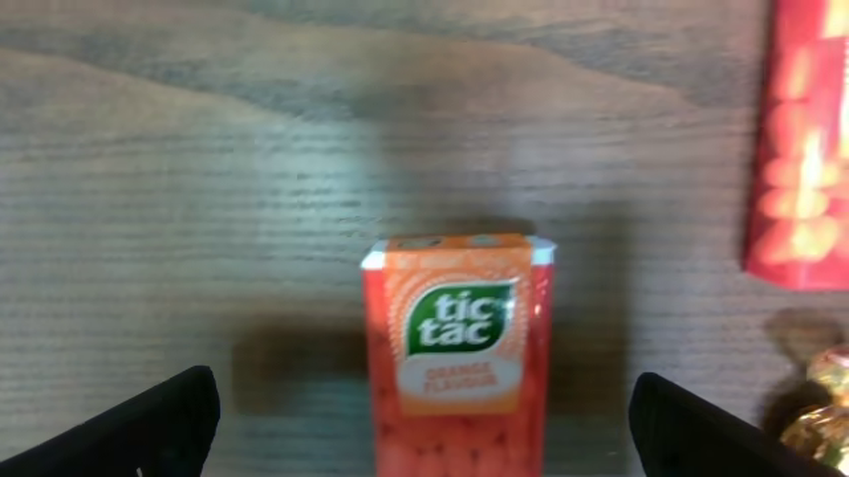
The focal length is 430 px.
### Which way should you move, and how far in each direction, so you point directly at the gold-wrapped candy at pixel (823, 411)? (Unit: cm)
right by 9.2 and down by 0.3

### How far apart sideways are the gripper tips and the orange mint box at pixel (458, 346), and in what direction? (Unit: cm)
right by 0.9

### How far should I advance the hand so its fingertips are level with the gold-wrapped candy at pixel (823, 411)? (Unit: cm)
0.5

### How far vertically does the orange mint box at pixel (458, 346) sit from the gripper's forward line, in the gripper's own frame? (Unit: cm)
up by 1.7

